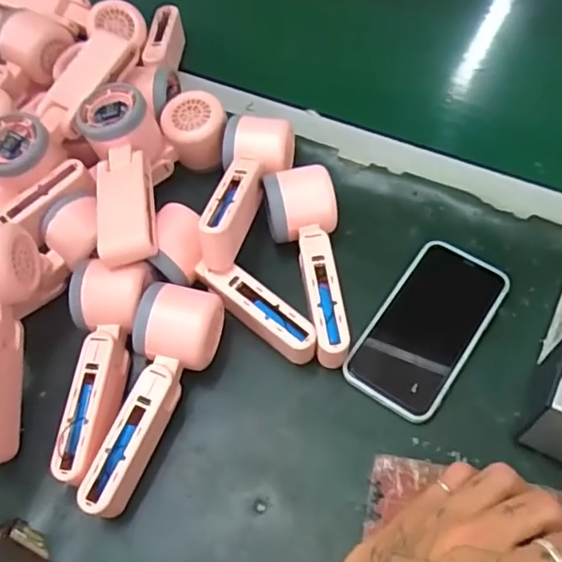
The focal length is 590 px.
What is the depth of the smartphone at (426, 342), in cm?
46.2
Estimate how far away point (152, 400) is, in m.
0.39
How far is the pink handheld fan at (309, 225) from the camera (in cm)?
46.2
